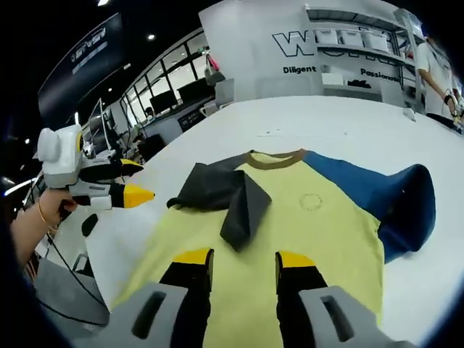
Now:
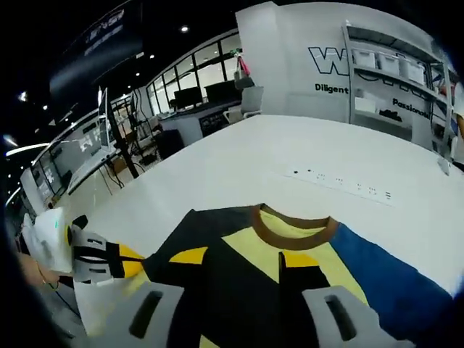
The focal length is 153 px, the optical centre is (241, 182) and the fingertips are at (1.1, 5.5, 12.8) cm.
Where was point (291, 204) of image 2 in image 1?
[271, 148]
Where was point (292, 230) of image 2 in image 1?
[275, 159]
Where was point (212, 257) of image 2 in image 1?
[217, 188]
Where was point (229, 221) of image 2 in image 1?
[229, 163]
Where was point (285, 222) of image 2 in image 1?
[270, 156]
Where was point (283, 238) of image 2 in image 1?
[269, 163]
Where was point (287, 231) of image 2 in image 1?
[272, 160]
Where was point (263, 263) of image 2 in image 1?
[257, 179]
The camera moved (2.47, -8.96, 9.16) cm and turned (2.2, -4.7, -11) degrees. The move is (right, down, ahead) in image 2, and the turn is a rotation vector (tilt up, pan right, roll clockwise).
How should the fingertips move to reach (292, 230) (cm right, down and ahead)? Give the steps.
Match in image 1: (275, 159)
Lens distortion: too large to triangulate
Depth ≈ 20.7 cm
Right of the camera ≈ 7.5 cm
Down from the camera ≈ 7.1 cm
From the fingertips = (right, down, depth) - fingertips = (7.5, 7.1, 20.7) - (1.1, 5.5, 12.8) = (6.4, 1.6, 7.9) cm
Between the fingers? no
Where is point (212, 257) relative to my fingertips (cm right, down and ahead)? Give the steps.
Match in image 1: (217, 188)
Lens distortion: too large to triangulate
Depth ≈ 19.1 cm
Right of the camera ≈ -3.9 cm
Down from the camera ≈ 10.4 cm
From the fingertips = (right, down, depth) - fingertips = (-3.9, 10.4, 19.1) - (1.1, 5.5, 12.8) = (-5.0, 4.9, 6.3) cm
Between the fingers? no
